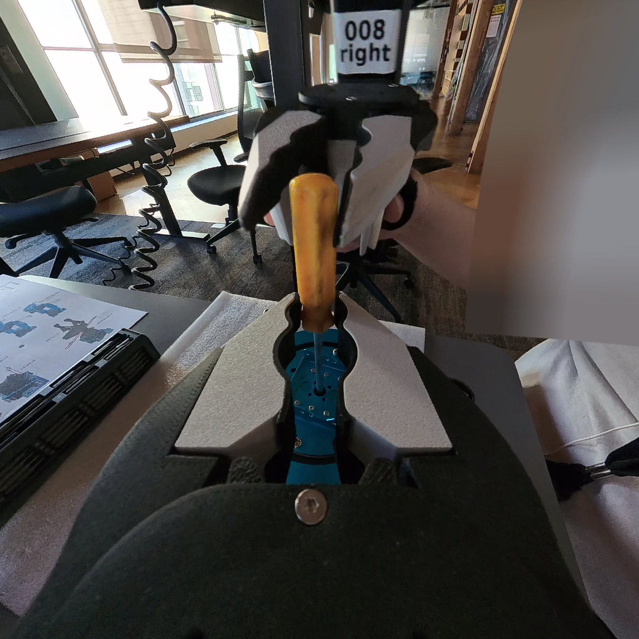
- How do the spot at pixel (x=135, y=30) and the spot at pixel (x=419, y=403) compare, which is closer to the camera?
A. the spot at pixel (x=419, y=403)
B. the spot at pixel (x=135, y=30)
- A
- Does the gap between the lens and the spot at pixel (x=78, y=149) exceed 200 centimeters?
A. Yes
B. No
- B
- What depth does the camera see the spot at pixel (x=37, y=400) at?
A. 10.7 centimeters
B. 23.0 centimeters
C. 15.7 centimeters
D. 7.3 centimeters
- B
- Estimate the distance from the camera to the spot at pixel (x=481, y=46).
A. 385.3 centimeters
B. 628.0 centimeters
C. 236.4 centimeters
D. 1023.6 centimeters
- A
